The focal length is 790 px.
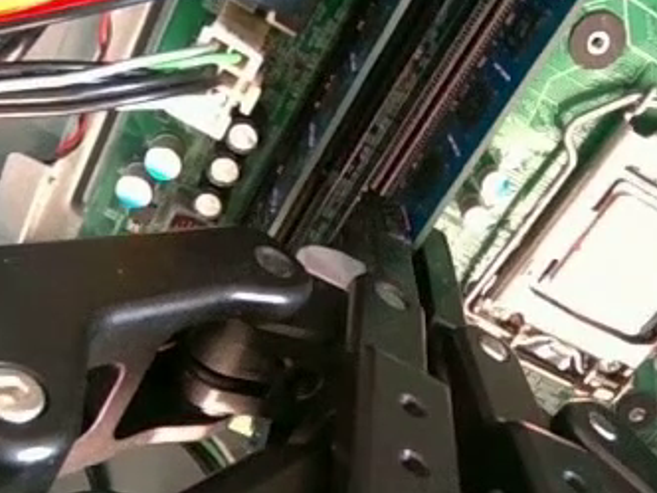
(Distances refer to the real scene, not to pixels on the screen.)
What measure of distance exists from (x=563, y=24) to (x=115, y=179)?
101 mm

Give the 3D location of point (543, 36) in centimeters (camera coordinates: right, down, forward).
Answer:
(4.1, -4.0, 15.1)

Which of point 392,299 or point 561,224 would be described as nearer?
point 392,299

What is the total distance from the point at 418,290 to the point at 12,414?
0.09 meters

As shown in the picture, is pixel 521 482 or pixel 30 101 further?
pixel 30 101

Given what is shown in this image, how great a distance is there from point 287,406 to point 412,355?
0.02m

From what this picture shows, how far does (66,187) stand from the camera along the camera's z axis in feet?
0.63

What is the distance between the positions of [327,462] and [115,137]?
110mm

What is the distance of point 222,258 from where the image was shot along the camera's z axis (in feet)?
0.37

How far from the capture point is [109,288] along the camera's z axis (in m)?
0.09

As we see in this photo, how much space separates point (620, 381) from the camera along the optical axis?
0.20 metres

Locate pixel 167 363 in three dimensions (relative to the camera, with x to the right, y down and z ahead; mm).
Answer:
(-24, 17, 114)

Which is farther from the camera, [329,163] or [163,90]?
[329,163]

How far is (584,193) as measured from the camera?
17.8 centimetres

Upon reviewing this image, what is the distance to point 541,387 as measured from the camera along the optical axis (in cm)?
20.8

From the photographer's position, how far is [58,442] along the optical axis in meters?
0.07

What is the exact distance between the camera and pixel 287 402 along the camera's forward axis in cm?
11.4
